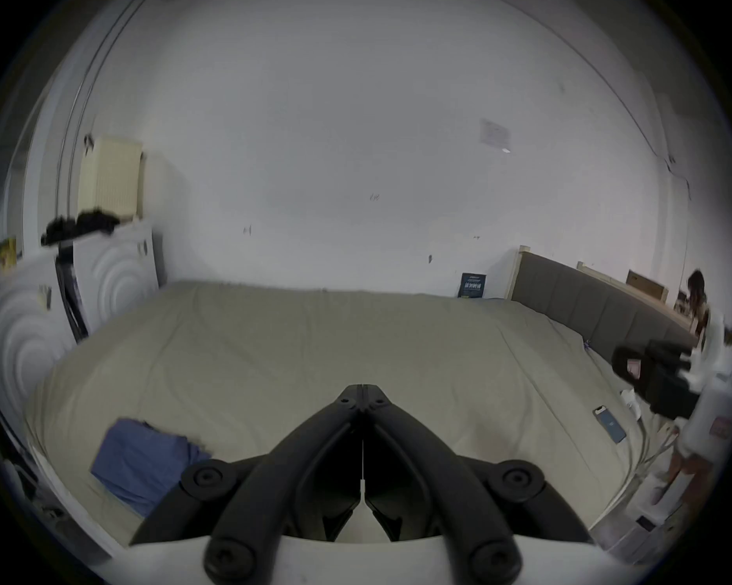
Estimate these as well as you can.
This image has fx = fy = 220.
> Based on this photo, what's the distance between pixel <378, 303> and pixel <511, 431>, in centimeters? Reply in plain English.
Going straight from pixel <378, 303> to pixel <511, 431> covers 72.1 cm.
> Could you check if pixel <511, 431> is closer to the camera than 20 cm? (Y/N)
N
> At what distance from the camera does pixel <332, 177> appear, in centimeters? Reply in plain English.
Pixel <332, 177> sits 99.1 cm from the camera.
